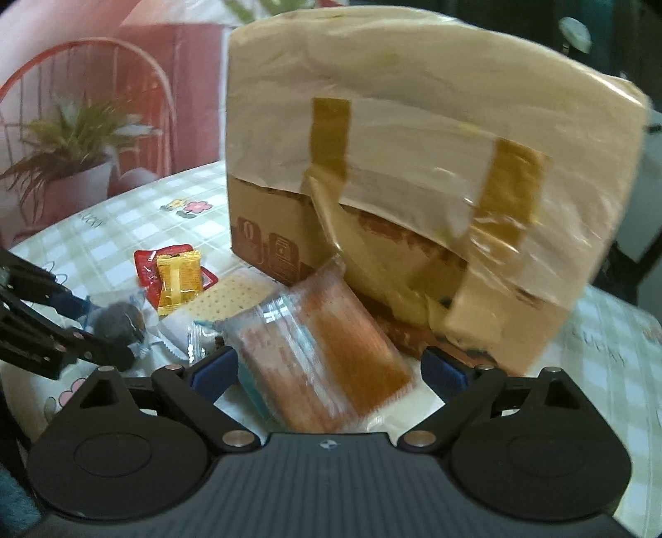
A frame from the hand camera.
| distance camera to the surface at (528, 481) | 1.4 in |
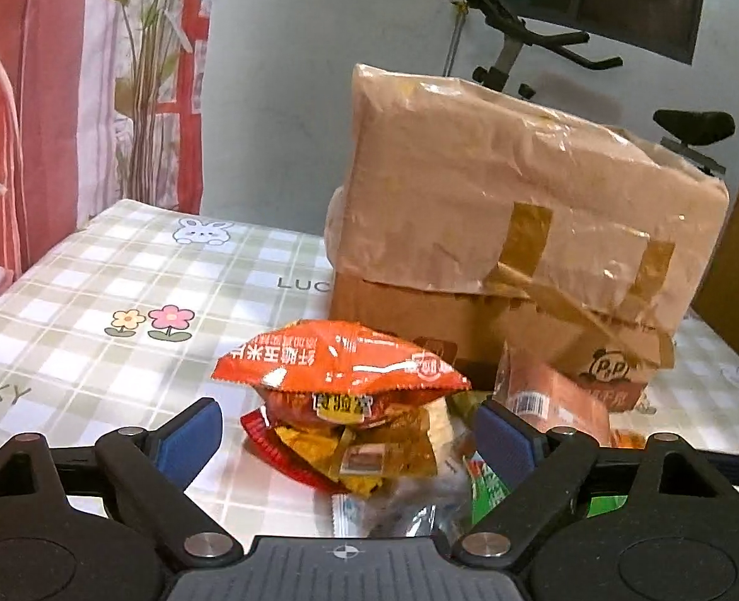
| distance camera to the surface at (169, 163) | 29.8 in |
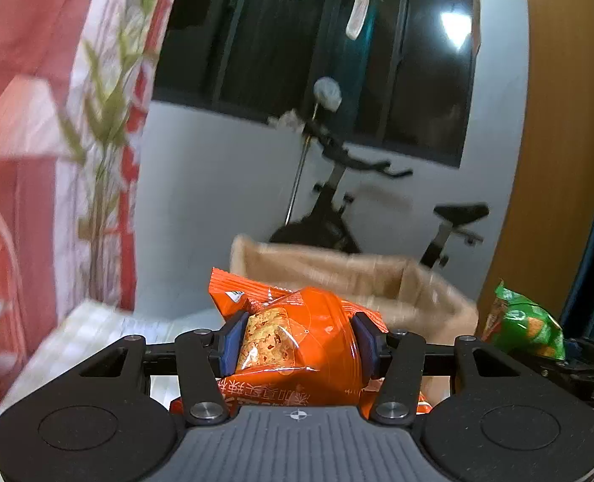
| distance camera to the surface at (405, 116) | 63.8 in |
